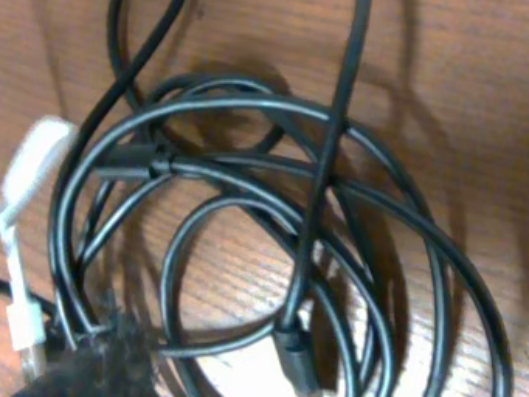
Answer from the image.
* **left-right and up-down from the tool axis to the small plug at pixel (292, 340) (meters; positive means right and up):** (-0.010, -0.036)
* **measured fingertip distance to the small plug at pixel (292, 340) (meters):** 0.056
